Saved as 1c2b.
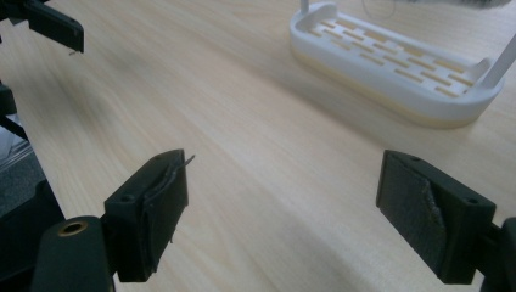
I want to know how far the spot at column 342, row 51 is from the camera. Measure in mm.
202mm.
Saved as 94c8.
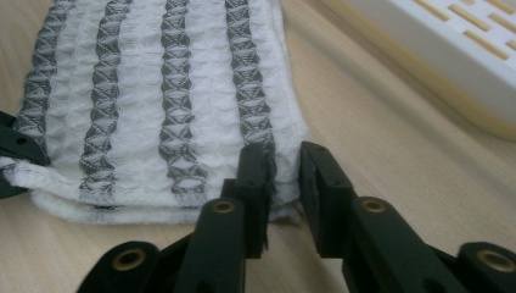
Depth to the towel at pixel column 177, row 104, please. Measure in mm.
107mm.
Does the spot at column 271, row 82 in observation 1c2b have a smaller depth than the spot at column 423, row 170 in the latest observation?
No.
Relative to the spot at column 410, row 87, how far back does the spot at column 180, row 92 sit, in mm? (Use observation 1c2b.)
66mm.
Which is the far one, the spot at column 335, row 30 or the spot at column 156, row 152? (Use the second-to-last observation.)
The spot at column 335, row 30.
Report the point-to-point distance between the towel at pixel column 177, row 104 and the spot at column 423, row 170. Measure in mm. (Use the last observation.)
105mm.
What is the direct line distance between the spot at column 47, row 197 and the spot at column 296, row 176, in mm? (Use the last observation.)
86mm.
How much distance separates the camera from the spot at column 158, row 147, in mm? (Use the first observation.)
204mm.
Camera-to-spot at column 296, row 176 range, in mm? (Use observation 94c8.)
90mm.
